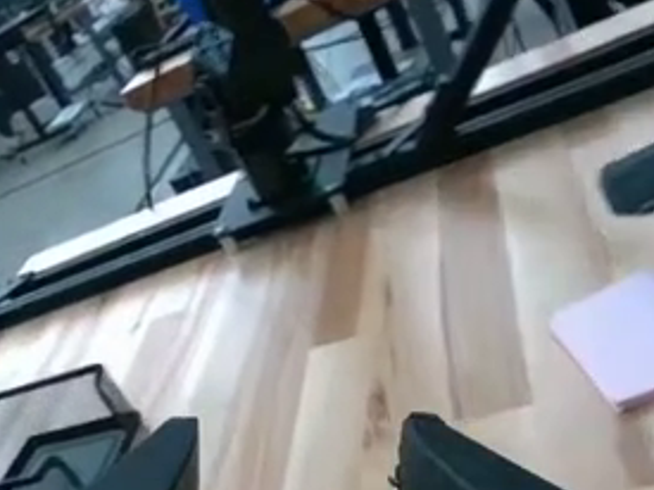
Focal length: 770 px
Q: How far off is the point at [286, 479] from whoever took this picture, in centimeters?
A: Roughly 41.6 centimeters
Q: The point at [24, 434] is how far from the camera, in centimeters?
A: Roughly 55.5 centimeters
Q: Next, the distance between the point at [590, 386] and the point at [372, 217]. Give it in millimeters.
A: Roughly 292 millimeters
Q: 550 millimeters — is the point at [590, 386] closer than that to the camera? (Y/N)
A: Y
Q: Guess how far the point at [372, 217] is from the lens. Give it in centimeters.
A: Roughly 64.5 centimeters
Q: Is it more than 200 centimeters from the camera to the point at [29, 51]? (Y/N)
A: Y
